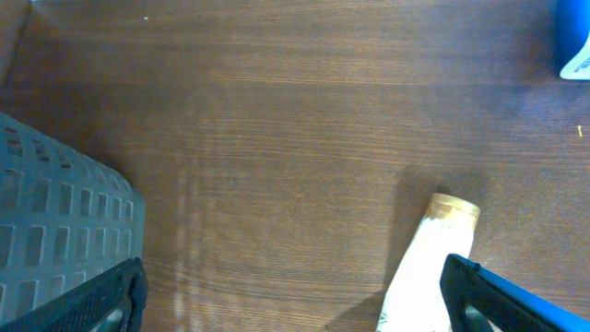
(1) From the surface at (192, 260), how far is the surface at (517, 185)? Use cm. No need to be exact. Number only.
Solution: 39
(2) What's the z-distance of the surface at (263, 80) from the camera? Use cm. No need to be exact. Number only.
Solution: 41
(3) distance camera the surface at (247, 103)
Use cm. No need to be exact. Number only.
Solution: 41
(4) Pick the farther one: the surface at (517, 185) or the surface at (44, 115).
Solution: surface at (44, 115)
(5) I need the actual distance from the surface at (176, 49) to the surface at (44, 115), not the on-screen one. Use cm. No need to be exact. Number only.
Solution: 22
